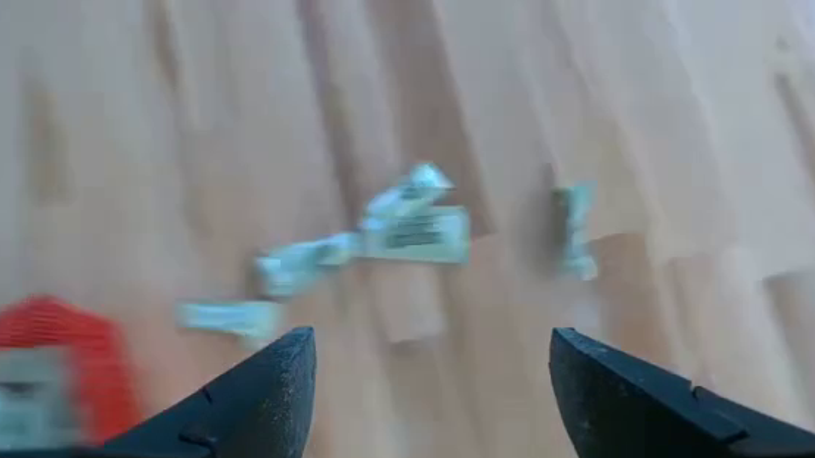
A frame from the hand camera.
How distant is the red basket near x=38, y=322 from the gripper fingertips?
26.7 centimetres.
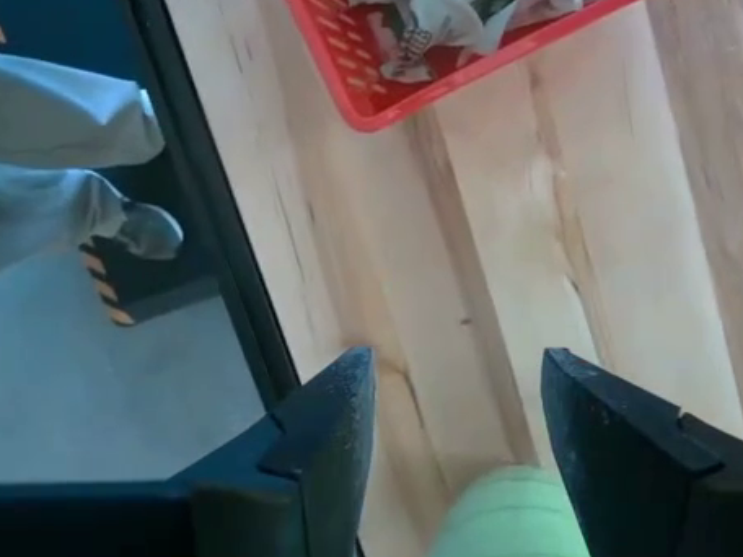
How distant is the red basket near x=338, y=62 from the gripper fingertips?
10.9 centimetres.
